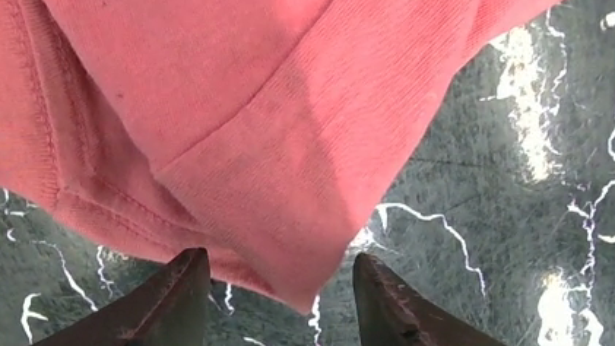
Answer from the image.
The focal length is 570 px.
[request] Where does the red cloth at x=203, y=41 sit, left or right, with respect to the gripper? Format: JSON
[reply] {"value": "left"}
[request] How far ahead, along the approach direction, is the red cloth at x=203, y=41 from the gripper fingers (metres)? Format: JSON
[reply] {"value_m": 0.028}
